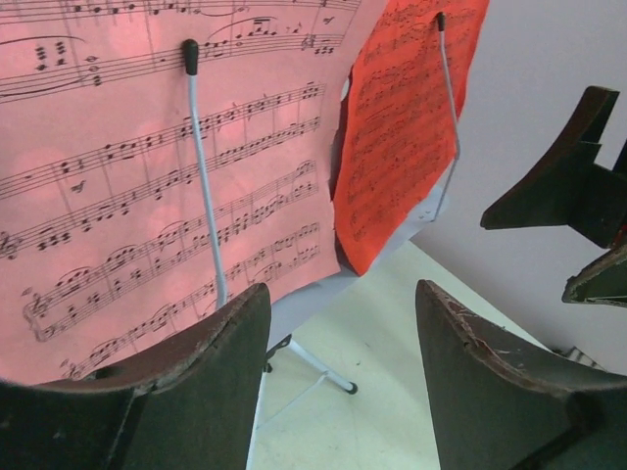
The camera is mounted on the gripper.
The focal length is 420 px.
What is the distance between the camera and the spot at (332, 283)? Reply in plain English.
The spot at (332, 283) lies at roughly 0.340 m from the camera.
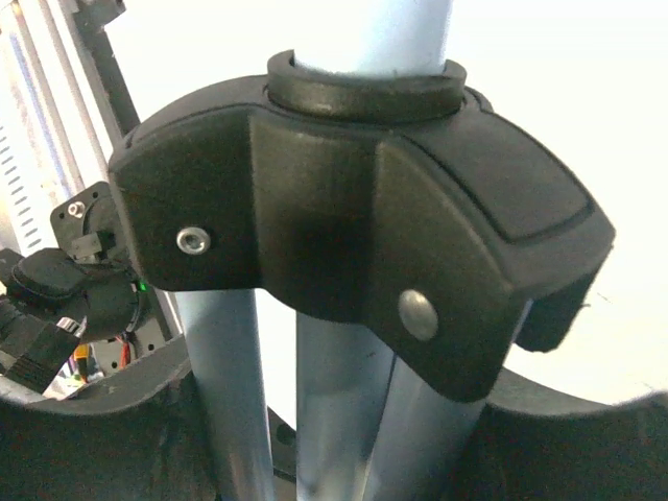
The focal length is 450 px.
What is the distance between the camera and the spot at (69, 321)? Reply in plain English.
The spot at (69, 321) lies at roughly 0.261 m from the camera.
